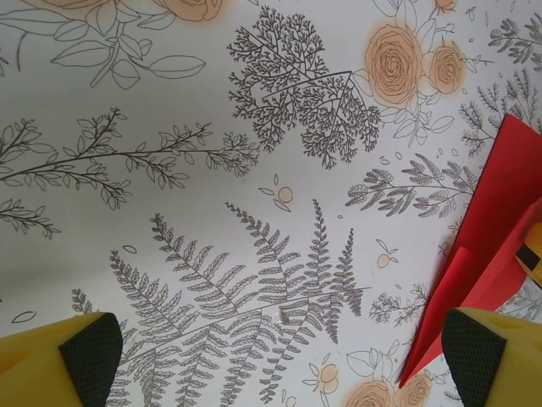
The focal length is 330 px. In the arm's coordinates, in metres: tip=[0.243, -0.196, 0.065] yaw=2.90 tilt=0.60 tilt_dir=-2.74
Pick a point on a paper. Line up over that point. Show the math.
Paper: pixel (487, 254)
Where the gripper would land: (220, 274)
Offset right in the image: about 0.184 m
Offset up in the image: about -0.015 m (as if seen from straight overhead; perspective puts the point's pixel above the landing spot)
Image right, in the arm's axes = (cos(yaw), sin(yaw)) = (cos(2.90), sin(2.90)) = (-0.971, 0.239)
Image up, in the arm's axes = (-sin(yaw), cos(yaw)) = (-0.239, -0.971)
Move = offset right * image right + offset up * image up = 0.184 * (-0.971, 0.239) + (-0.015) * (-0.239, -0.971) = (-0.175, 0.059) m
Goal = tip + move = (0.243, -0.196) + (-0.175, 0.059) = (0.068, -0.137) m
Length of the move = sqrt((-0.175)^2 + 0.059^2) = 0.185 m
Lined up already (within 0.02 m)? 0.185 >= 0.02, so no
